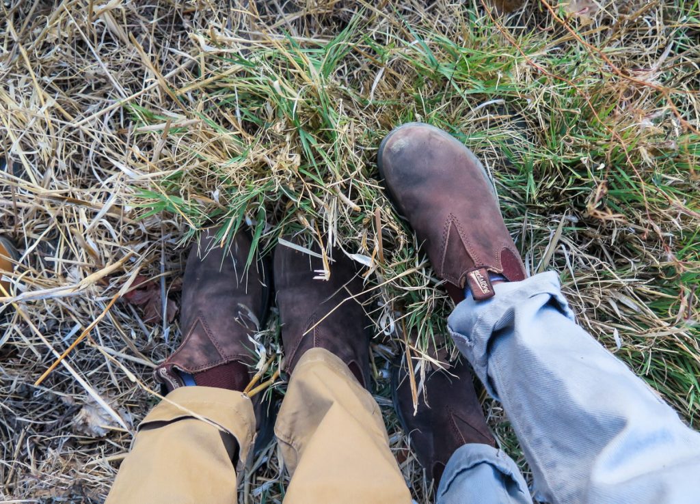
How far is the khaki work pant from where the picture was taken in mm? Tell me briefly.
668 millimeters or so.

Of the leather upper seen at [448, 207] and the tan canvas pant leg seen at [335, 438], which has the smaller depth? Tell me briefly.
the tan canvas pant leg

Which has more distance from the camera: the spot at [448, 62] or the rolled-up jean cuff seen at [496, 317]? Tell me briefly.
the spot at [448, 62]

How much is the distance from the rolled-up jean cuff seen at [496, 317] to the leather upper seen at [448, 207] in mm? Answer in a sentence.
They're about 179 millimeters apart.

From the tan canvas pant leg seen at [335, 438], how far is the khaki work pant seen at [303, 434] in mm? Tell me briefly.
Approximately 62 millimeters.

